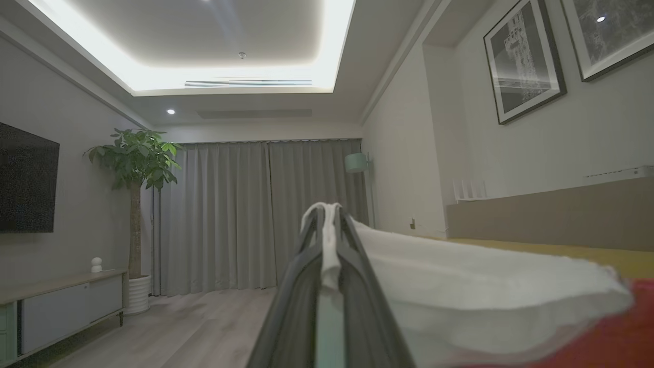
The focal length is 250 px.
Camera distance of the point at 363,104, in centimetres? Spell it out.

Three hundred twenty-four centimetres

So how far is the point at 363,104 from the point at 54,80, in centimetres? Spell it out.

Three hundred three centimetres

is the point at 573,148 more distant from the lens than the point at 143,139

No

